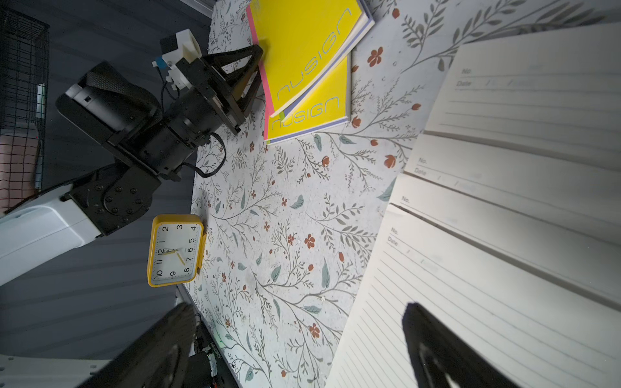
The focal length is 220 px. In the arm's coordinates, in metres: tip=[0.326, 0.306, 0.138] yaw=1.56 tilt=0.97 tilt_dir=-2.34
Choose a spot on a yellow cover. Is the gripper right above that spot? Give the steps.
Yellow cover: pixel (322, 111)
Going straight down, the gripper lands at: (410, 272)
Error right in the picture ≈ -0.085 m
Error up in the picture ≈ 0.157 m
Picture right, in the arm's axes = (cos(yaw), sin(yaw)) = (cos(1.56), sin(1.56)) = (0.011, 1.000)
Picture up, in the arm's axes = (-sin(yaw), cos(yaw)) = (-1.000, 0.011)
Move = error right × picture right + error up × picture up = -0.085 × (0.011, 1.000) + 0.157 × (-1.000, 0.011) = (-0.158, -0.083) m
Goal = tip + move = (0.326, 0.306) + (-0.158, -0.083) = (0.168, 0.223) m
Length of the move = √((-0.158)² + (-0.083)²) = 0.178 m
Lined up (within 0.02 m)? 0.178 ≥ 0.02, so no
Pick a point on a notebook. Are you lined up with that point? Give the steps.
Notebook: pixel (496, 247)
Going straight down, the gripper lands at: (410, 272)
Error right in the picture ≈ 0.055 m
Error up in the picture ≈ 0.024 m
Picture right, in the arm's axes = (cos(yaw), sin(yaw)) = (cos(1.56), sin(1.56)) = (0.011, 1.000)
Picture up, in the arm's axes = (-sin(yaw), cos(yaw)) = (-1.000, 0.011)
Move = error right × picture right + error up × picture up = 0.055 × (0.011, 1.000) + 0.024 × (-1.000, 0.011) = (-0.023, 0.055) m
Goal = tip + move = (0.326, 0.306) + (-0.023, 0.055) = (0.303, 0.361) m
Length of the move = √((-0.023)² + 0.055²) = 0.060 m
Lined up (within 0.02 m)? 0.060 ≥ 0.02, so no
